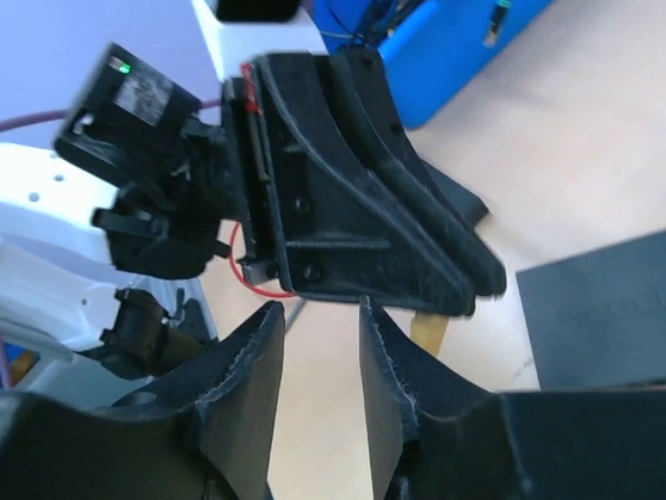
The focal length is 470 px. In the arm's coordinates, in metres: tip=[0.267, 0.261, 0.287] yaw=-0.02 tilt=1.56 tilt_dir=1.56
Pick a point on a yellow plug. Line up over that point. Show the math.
Yellow plug: pixel (430, 331)
Going straight down, the gripper lands at: (546, 474)
Offset right in the picture ≈ 0.017 m (as if seen from straight overhead; perspective puts the point's pixel left of the landing spot)
Offset up in the picture ≈ 0.009 m
Picture right, in the arm's axes = (cos(yaw), sin(yaw)) = (cos(-0.02), sin(-0.02)) = (1.000, -0.020)
Picture up, in the arm's axes = (-sin(yaw), cos(yaw)) = (0.020, 1.000)
Move = offset right × picture right + offset up × picture up = 0.017 × (1.000, -0.020) + 0.009 × (0.020, 1.000) = (0.017, 0.009) m
New position = tip + move = (0.267, 0.261) + (0.017, 0.009) = (0.284, 0.270) m
Distance to move = √(0.017² + 0.009²) = 0.019 m
Lined up before the move (within 0.02 m)? 0.019 < 0.02, so yes
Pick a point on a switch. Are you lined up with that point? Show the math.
Switch: pixel (623, 318)
Going straight down, the gripper lands at: (546, 474)
Offset right in the picture ≈ 0.081 m
Offset up in the picture ≈ 0.080 m
Picture right, in the arm's axes = (cos(yaw), sin(yaw)) = (cos(-0.02), sin(-0.02)) = (1.000, -0.020)
Picture up, in the arm's axes = (-sin(yaw), cos(yaw)) = (0.020, 1.000)
Move = offset right × picture right + offset up × picture up = 0.081 × (1.000, -0.020) + 0.080 × (0.020, 1.000) = (0.083, 0.078) m
New position = tip + move = (0.267, 0.261) + (0.083, 0.078) = (0.350, 0.339) m
Distance to move = √(0.083² + 0.078²) = 0.114 m
Lined up (within 0.02 m)? 0.114 ≥ 0.02, so no
